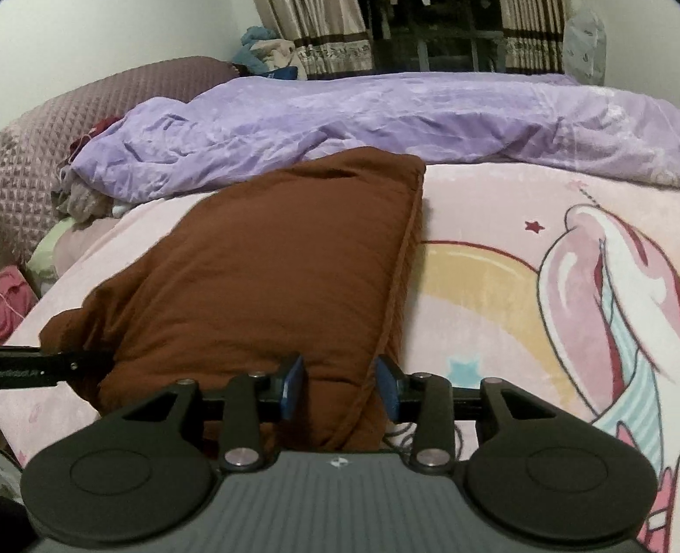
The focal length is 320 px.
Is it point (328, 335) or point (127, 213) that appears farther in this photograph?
point (127, 213)

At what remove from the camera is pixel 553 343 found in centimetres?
22.0

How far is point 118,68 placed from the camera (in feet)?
4.066

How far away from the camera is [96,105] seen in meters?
0.986

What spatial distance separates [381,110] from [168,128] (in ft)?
2.251

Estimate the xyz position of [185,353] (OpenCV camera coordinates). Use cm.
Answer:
(-7.8, 3.8, 14.6)

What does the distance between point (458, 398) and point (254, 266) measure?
137mm

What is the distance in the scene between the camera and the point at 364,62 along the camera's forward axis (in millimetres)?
1993

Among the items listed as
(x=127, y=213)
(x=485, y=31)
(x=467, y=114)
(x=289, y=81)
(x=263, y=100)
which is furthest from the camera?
(x=485, y=31)

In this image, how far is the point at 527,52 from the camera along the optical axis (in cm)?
161.2

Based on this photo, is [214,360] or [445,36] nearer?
[214,360]

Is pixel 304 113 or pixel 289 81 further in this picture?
pixel 289 81

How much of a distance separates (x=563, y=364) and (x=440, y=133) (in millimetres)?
458

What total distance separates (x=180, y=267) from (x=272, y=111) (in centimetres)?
77.1

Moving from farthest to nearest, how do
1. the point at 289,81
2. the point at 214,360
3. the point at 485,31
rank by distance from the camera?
the point at 485,31, the point at 289,81, the point at 214,360

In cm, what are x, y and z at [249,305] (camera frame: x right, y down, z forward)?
(-4.7, 1.5, 16.4)

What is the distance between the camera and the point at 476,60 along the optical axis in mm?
2561

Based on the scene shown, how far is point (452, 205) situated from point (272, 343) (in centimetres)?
33.2

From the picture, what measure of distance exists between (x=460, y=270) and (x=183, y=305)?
0.251 meters

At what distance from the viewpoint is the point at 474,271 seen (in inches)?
11.87

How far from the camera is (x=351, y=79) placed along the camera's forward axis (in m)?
1.560

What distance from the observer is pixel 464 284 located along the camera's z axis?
11.47 inches

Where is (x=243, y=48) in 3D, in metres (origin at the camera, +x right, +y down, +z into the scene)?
(-0.757, -1.809, 2.015)
